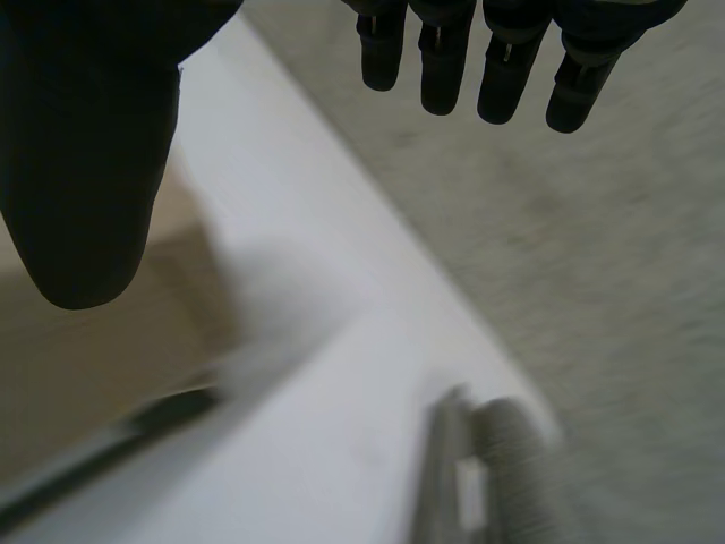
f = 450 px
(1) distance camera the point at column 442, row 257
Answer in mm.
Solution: about 626 millimetres
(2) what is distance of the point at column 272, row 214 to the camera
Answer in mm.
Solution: about 363 millimetres
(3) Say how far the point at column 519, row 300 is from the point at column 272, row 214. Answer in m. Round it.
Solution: about 0.39 metres
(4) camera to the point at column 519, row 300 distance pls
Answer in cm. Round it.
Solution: about 61 centimetres
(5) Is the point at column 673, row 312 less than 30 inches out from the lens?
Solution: yes
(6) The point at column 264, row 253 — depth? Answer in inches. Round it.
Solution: about 13 inches
